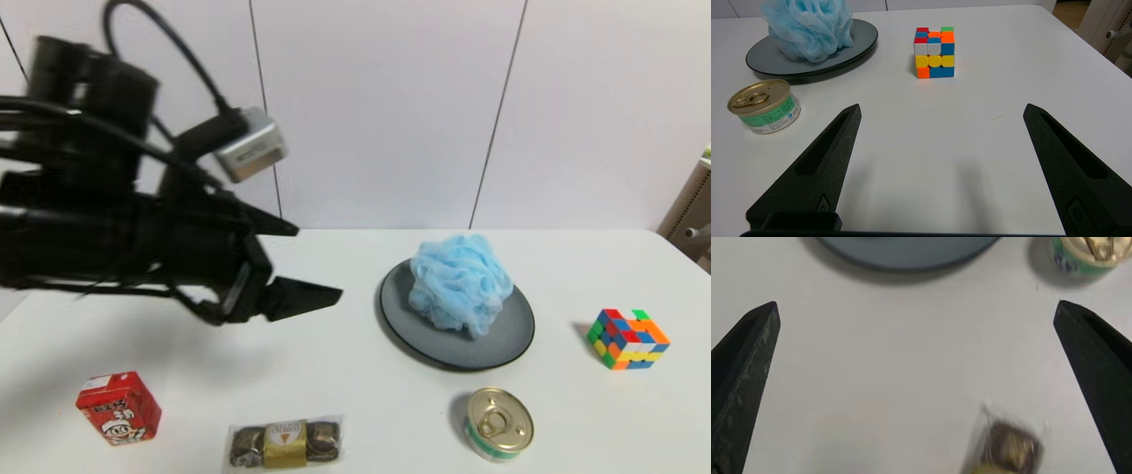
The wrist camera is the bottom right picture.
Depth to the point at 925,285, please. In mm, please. 349 mm
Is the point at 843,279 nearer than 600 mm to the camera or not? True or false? True
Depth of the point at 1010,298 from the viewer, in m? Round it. 0.35 m
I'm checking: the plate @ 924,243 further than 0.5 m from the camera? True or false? False
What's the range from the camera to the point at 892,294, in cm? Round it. 35 cm
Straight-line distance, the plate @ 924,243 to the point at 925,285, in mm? 39 mm
